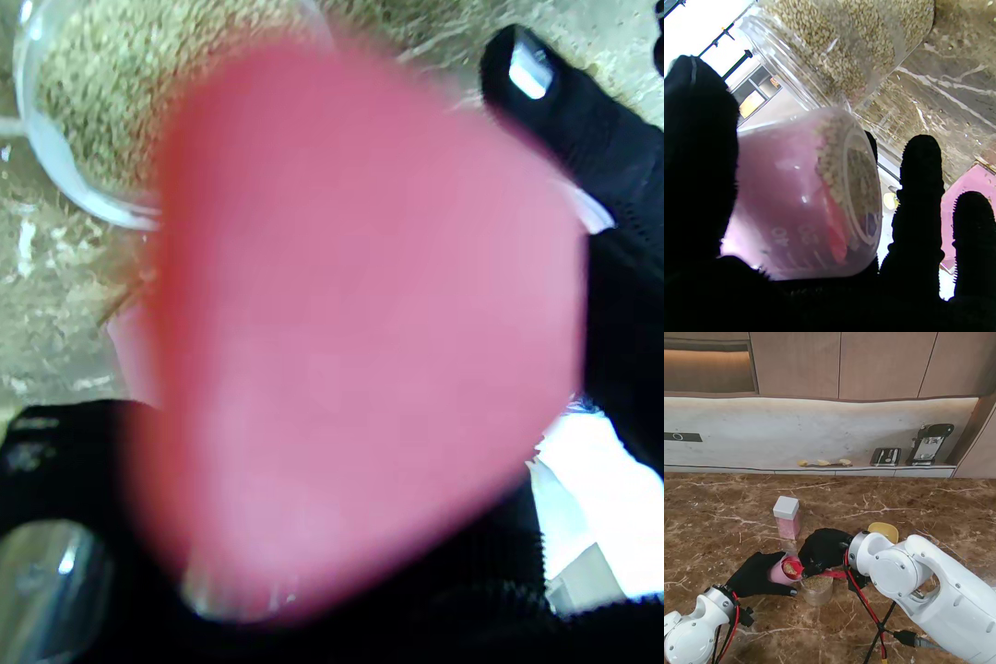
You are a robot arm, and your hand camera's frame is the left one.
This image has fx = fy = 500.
Operator: which one is more distant the point at [54, 330] or the point at [14, 205]
Robot: the point at [54, 330]
Operator: depth of the point at [493, 30]
Answer in m.
Robot: about 0.268 m
Operator: What's the range from the camera to the point at [101, 357] (m)?
Robot: about 0.376 m
Operator: From the point at [101, 357], how far is the point at [87, 230] (m)?
Robot: about 0.134 m
Operator: Distance from the point at [78, 343] to the point at [606, 51] (m)?
Robot: about 0.404 m
Operator: From the camera's point of view, is the point at [606, 51] or the point at [87, 230] farther away?
Robot: the point at [606, 51]
